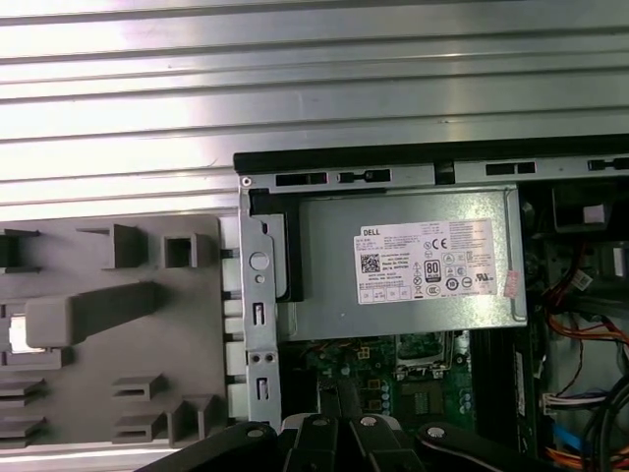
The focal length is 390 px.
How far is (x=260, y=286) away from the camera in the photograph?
0.650ft

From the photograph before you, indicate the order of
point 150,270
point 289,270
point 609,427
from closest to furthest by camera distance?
point 289,270 < point 609,427 < point 150,270

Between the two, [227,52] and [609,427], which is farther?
[227,52]

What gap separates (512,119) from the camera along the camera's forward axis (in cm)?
37.7

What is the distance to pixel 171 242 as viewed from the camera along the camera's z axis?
0.333 meters

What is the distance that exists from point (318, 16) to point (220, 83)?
117mm

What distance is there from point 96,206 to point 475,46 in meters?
0.401

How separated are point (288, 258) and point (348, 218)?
40mm

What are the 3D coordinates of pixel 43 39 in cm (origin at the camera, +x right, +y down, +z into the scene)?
(-26.6, -19.7, 37.7)

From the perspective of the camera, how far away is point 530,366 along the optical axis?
31.6 cm

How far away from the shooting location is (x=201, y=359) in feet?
1.189

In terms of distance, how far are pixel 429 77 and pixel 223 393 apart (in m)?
0.363

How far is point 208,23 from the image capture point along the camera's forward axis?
0.379 metres

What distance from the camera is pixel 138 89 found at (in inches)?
14.83

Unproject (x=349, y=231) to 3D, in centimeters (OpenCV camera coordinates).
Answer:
(1.9, -0.5, 21.4)

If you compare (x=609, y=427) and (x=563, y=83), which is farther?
(x=563, y=83)

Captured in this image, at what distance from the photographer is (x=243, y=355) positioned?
1.205ft

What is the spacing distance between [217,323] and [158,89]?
0.233 meters

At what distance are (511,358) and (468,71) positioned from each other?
0.900ft

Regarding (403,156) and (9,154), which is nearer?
(403,156)

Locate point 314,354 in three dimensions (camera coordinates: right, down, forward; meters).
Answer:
(0.000, 0.103, 0.350)

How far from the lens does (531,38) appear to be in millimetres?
380

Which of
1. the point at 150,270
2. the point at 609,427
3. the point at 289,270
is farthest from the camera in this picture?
the point at 150,270
